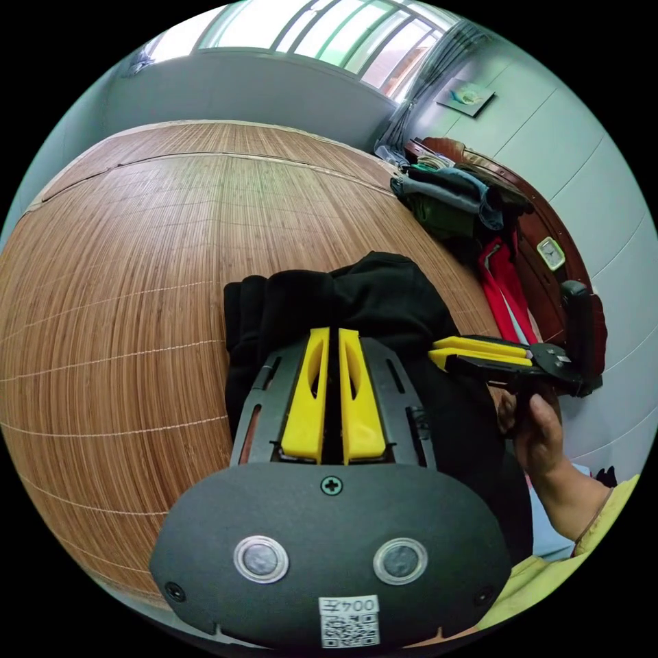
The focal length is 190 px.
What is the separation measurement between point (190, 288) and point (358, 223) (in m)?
0.378

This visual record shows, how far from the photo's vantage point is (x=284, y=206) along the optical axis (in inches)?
12.82

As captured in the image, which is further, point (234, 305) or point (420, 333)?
point (420, 333)

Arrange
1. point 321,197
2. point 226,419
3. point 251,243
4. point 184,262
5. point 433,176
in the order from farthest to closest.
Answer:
point 433,176 > point 321,197 > point 251,243 > point 184,262 > point 226,419

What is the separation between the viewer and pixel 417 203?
0.595m

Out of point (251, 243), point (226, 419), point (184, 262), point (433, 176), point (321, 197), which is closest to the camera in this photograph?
point (226, 419)

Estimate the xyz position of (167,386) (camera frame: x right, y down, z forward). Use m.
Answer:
(-0.152, 0.047, 0.137)

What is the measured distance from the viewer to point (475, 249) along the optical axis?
67.4 cm

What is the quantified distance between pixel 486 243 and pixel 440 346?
0.849 m

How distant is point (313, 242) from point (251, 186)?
8.41 inches

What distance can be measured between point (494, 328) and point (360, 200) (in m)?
0.611

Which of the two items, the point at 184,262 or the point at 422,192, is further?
the point at 422,192

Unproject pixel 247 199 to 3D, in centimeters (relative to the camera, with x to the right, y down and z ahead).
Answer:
(-16.0, -25.9, 29.4)

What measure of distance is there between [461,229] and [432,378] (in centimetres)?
74.1

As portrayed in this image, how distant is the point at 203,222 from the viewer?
9.11 inches

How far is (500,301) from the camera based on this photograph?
583 millimetres

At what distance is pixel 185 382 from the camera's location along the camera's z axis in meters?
0.147

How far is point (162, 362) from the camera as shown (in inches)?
5.63

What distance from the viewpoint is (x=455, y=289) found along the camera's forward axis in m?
0.494

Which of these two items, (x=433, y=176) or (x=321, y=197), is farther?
(x=433, y=176)

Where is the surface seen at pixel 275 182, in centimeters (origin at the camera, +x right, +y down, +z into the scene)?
(-13.3, -35.7, 35.9)

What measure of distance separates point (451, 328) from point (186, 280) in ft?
1.217

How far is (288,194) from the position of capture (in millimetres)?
354
